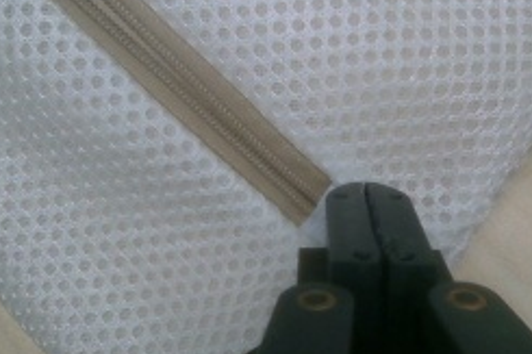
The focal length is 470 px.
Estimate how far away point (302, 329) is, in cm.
6.1
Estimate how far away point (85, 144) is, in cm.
10.1
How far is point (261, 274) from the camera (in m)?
0.096
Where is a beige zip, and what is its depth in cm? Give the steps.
Position in the image: (176, 85)
Edges: (142, 83), (184, 39)
Size in the image = sqrt((184 - 142)^2 + (83 - 39)^2) = 61 px
Actual size ≈ 1.3 cm
Depth = focal length * actual size / size in the image = 470 * 1.3 / 61 = 10.0 cm
